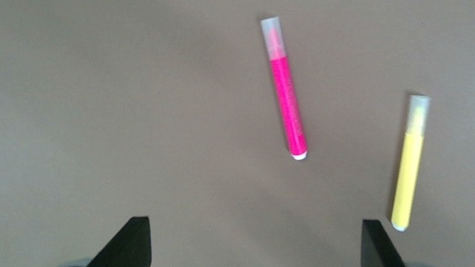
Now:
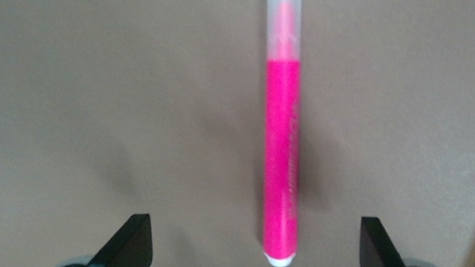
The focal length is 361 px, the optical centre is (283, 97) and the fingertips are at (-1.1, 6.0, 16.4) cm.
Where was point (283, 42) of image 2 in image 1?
[276, 49]
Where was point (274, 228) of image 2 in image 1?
[292, 140]
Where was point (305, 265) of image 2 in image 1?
[315, 158]
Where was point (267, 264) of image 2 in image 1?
[293, 160]
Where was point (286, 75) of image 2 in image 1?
[281, 66]
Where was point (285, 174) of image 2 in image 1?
[292, 113]
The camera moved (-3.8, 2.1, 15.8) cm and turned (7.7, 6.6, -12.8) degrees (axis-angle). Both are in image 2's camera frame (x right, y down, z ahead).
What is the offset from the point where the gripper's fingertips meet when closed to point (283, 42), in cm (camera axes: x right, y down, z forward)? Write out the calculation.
Same point in image 1: (276, 49)
Lens distortion: small
Without the rotation = (276, 49) rotated by (-7.7, -6.6, 12.8) degrees = (240, 92)
Parallax in y = 92 - 42 = 50 px
Pixels from centre = 92 - 97 = -5 px
Depth = (focal length · move down - pixels from centre · move ahead) / parallax = (361 · 2.1 - (-5) · 15.8) / 50 = (758.1 - (-79)) / 50 = 837.1 / 50 = 16.7 cm
Right of the camera = (x - centre x) · depth / focal length = (283 - 283) · 16.7 / 361 = 0.0 cm
Down from the camera = (y - centre y) · depth / focal length = (42 - 97) · 16.7 / 361 = -2.5 cm
Offset = (right, down, depth) - fingertips = (0.0, -2.5, 16.7) - (-1.1, 6.0, 16.4) = (1.1, -8.5, 0.3) cm
Between the fingers? no
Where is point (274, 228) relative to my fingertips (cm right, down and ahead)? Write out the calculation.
Same point in image 1: (292, 140)
Lens distortion: small
Without the rotation = (292, 140) rotated by (-7.7, -6.6, 12.8) degrees = (235, 187)
Parallax in y = 187 - 228 = -41 px
Pixels from centre = 187 - 97 = 90 px
Depth = (focal length · move down - pixels from centre · move ahead) / parallax = (361 · 2.1 - 90 · 15.8) / (-41) = (758.1 - 1422) / (-41) = -663.9 / (-41) = 16.2 cm
Right of the camera = (x - centre x) · depth / focal length = (274 - 283) · 16.2 / 361 = -0.4 cm
Down from the camera = (y - centre y) · depth / focal length = (228 - 97) · 16.2 / 361 = 5.9 cm
Offset = (right, down, depth) - fingertips = (-0.4, 5.9, 16.2) - (-1.1, 6.0, 16.4) = (0.7, -0.1, -0.2) cm
Between the fingers? yes
